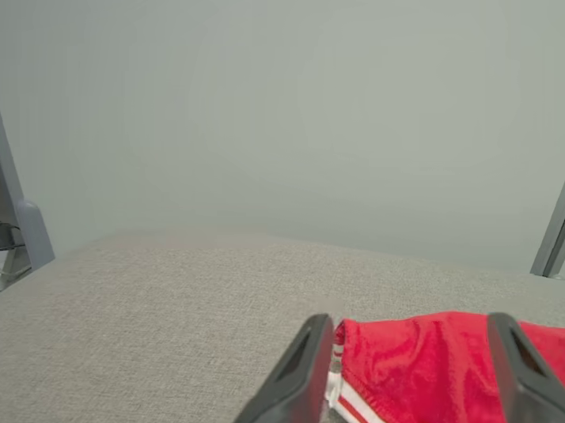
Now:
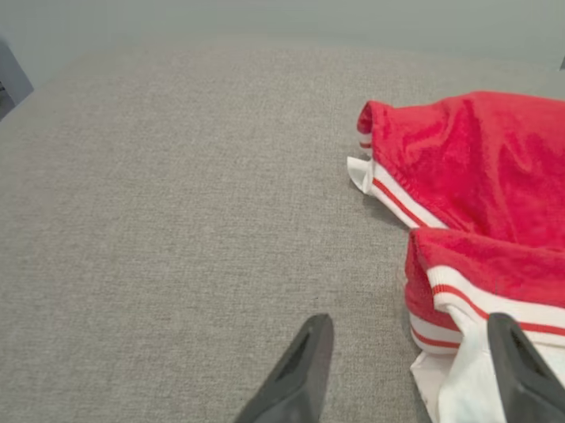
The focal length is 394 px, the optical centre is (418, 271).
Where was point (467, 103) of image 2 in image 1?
[436, 323]
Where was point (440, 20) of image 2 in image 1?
[428, 226]
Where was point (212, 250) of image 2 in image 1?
out of view
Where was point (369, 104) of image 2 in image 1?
[344, 322]
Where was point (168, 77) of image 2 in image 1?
[170, 271]
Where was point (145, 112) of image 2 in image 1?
[137, 304]
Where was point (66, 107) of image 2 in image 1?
[65, 291]
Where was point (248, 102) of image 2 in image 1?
[238, 301]
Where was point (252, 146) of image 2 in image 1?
[230, 347]
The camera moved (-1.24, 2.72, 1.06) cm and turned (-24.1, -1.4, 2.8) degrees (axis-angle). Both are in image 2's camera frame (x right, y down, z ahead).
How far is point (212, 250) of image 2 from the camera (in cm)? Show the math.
Same point in image 1: out of view, so can't triangulate
Depth by eye ≈ 20.8 cm
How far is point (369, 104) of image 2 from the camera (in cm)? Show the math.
Same point in image 1: (344, 322)
Lens distortion: small
With the camera's turn undone = (344, 322) rotated by (24.1, 1.4, -2.8) degrees = (350, 156)
Shift in y = 156 - 104 = 52 px
Pixels from centre = 156 - 271 = -115 px
Depth = (focal length * move down - pixels from centre * move ahead) / shift = (394 * 2.72 - (-115) * 1.06) / 52 = (1071.68 - (-121.9)) / 52 = 1193.58 / 52 = 23.0 cm
